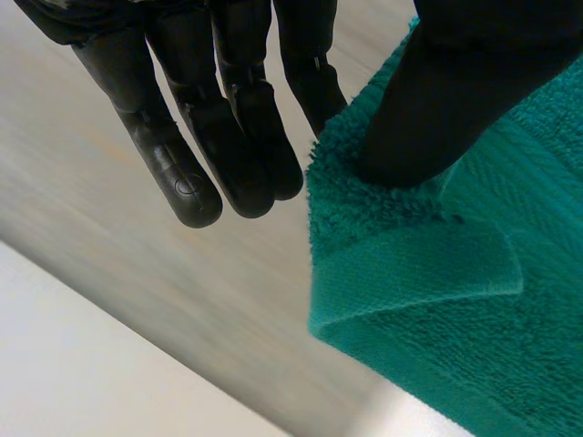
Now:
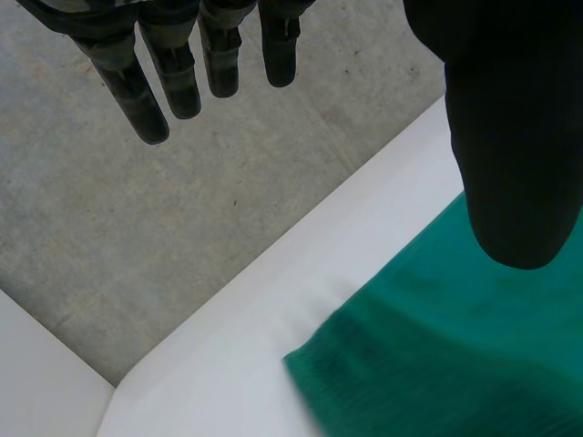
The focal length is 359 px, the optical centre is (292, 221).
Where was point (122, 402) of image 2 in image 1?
out of view
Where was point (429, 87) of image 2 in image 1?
out of view
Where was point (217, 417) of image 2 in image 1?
out of view
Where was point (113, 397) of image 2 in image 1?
out of view
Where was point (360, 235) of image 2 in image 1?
out of view
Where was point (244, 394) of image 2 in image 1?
out of view
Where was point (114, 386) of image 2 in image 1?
out of view
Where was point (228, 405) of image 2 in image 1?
out of view
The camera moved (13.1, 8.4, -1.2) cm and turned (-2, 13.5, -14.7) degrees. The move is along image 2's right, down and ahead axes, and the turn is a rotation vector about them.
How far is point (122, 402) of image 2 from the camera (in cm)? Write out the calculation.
Match in image 1: out of view, so can't triangulate
Depth by eye ≈ 50.0 cm
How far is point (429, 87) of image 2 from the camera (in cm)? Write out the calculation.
Match in image 1: out of view, so can't triangulate
Depth by eye ≈ 68.8 cm
